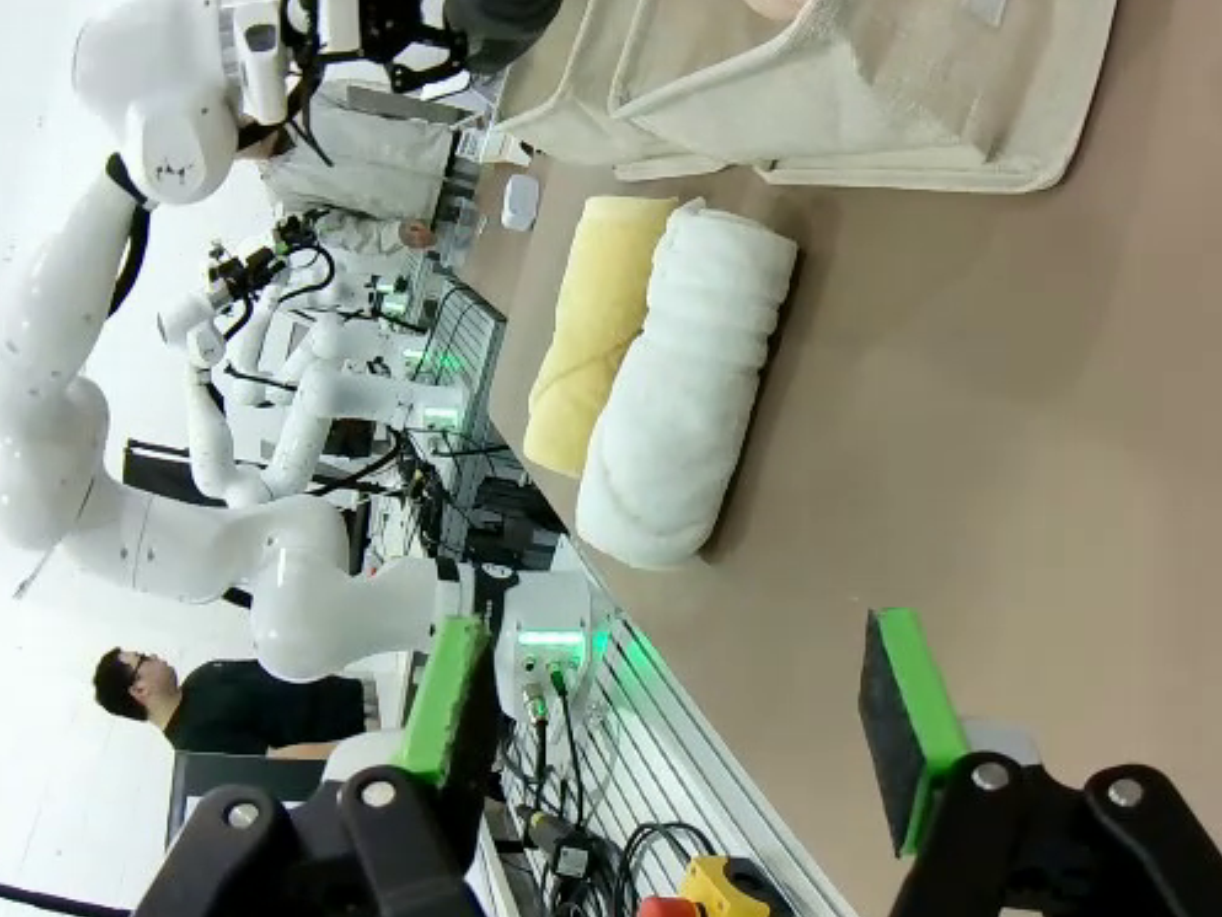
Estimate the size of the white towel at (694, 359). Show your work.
Real span ≈ 20.4 cm
Edge pixels: (625, 560), (744, 219)
Span in pixels = √((744 − 625)² + (560 − 219)²) = 361 px
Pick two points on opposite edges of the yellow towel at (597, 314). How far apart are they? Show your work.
Real span ≈ 20.8 cm
Edge pixels: (552, 468), (632, 199)
Span in pixels = √((632 − 552)² + (468 − 199)²) = 281 px
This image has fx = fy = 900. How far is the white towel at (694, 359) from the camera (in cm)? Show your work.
Distance from the camera = focal length × real span ÷ span in pixels = 900 × 20.4 ÷ 361 = 50.9 cm
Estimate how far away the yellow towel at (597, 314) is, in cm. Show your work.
Distance from the camera = focal length × real span ÷ span in pixels = 900 × 20.8 ÷ 281 = 66.6 cm
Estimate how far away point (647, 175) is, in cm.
77.4
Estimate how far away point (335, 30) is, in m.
0.53
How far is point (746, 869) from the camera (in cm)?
65.4
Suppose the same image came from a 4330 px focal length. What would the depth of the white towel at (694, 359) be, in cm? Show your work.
Distance from the camera = focal length × real span ÷ span in pixels = 4330 × 20.4 ÷ 361 = 244.7 cm
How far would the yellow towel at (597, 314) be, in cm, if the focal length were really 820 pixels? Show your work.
Distance from the camera = focal length × real span ÷ span in pixels = 820 × 20.8 ÷ 281 = 60.7 cm
